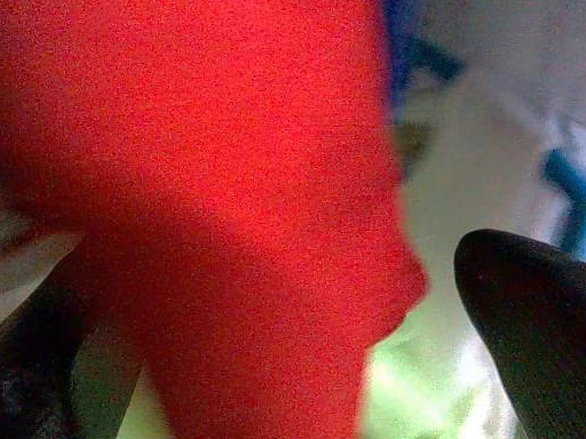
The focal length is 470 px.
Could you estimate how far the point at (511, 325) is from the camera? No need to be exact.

Approximately 82mm.

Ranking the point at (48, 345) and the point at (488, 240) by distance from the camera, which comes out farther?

Farther: the point at (488, 240)

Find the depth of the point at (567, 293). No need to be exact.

Roughly 70mm.

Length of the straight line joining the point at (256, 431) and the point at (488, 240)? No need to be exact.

It comes to 58mm.

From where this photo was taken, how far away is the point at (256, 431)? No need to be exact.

It's 62mm away.

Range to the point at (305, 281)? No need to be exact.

65mm, roughly.

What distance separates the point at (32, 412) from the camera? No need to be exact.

It's 57mm away.

